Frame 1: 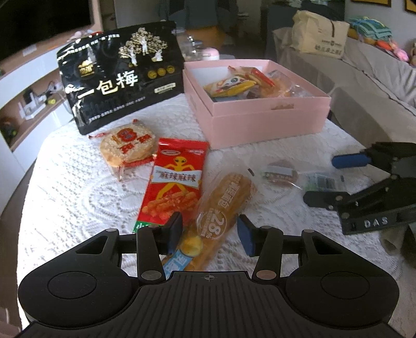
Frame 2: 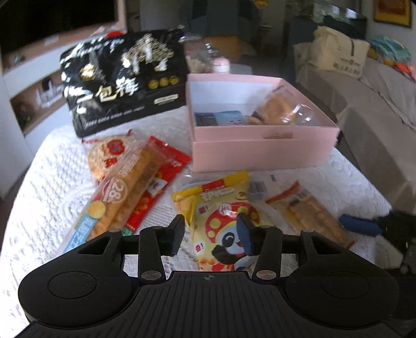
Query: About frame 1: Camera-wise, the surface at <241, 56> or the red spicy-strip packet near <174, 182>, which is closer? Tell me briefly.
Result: Pretty sure it's the red spicy-strip packet near <174, 182>.
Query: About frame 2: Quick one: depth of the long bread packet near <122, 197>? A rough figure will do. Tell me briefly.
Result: I'd say 166 mm.
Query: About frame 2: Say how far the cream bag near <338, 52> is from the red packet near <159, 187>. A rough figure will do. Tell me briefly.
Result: Around 1728 mm, point to point.
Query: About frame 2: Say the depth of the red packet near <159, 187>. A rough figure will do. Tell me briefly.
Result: It's about 215 mm away.
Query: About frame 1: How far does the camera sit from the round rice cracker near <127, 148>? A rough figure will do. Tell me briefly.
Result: Approximately 234 mm.
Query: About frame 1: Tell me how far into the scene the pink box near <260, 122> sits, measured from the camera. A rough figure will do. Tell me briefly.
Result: 238 mm, roughly.
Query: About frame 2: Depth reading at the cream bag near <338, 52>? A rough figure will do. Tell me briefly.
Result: Maybe 1108 mm.
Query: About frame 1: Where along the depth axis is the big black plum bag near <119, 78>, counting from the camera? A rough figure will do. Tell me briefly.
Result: About 291 mm.
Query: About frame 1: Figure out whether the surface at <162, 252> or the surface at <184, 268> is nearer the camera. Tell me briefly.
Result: The surface at <162, 252> is nearer.
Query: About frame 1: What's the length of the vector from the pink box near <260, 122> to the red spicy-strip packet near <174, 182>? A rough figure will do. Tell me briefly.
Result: I'd say 130 mm.
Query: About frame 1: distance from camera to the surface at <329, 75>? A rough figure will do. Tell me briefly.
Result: Approximately 910 mm.
